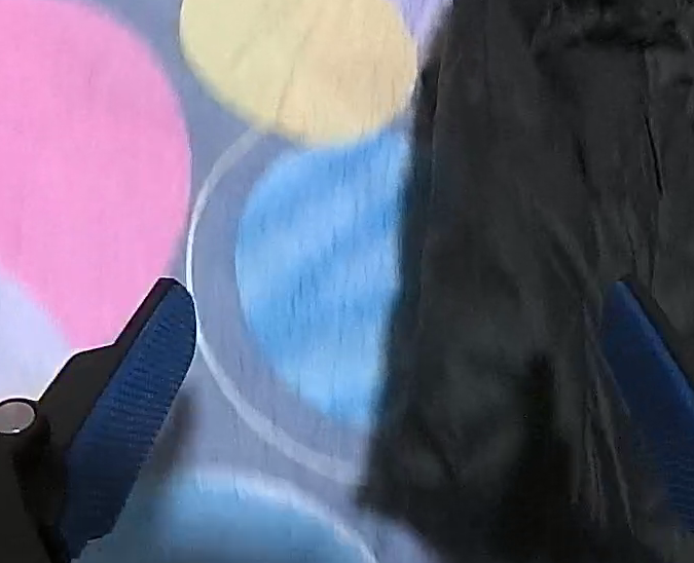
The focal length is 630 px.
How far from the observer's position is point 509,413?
0.166m

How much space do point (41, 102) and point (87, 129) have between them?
0.019 m

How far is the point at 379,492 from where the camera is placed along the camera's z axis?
6.91 inches

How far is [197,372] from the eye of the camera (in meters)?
0.172

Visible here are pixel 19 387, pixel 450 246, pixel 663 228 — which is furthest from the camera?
pixel 663 228

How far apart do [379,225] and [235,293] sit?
0.186ft

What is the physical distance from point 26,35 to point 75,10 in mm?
22

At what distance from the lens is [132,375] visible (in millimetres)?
92

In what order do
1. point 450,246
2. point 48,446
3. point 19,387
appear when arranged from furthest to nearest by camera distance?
1. point 450,246
2. point 19,387
3. point 48,446

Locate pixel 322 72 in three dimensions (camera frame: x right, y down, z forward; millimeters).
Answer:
(-10, -79, 231)

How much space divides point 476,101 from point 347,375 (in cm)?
9.6

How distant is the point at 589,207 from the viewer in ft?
0.637

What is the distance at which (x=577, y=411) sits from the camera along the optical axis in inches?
6.53

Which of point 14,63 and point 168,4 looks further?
point 168,4

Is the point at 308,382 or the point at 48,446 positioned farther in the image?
the point at 308,382

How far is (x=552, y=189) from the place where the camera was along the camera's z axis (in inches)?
7.49

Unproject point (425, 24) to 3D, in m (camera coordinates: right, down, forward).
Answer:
(0.035, -0.115, 0.265)

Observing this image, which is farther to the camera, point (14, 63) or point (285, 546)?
point (14, 63)

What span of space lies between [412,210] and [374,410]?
74 mm

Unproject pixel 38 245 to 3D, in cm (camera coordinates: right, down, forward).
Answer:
(-8.9, -0.6, 16.8)

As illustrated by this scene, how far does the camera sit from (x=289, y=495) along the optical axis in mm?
166

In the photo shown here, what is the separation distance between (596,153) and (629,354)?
0.126m

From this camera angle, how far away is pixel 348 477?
0.174 m
